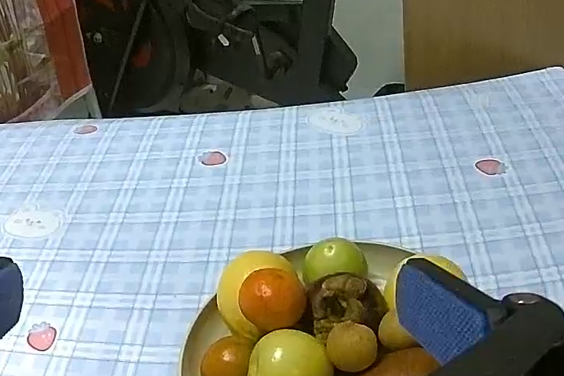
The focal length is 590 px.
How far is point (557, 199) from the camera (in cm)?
42.6
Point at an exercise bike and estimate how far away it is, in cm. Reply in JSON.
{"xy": [164, 27], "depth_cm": 137.4}
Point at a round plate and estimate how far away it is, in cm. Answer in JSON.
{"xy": [208, 328], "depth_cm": 36.1}
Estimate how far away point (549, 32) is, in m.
0.609
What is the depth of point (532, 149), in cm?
49.2
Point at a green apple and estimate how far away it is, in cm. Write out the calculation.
Location: (330, 257)
Endpoints: (303, 264), (363, 255)
Apparent size = sqrt((363 - 303)^2 + (264 - 255)^2) = 61 px
Real size: about 4.0 cm
Depth = focal length * real size / apparent size = 590 * 4.0 / 61 = 38.7 cm
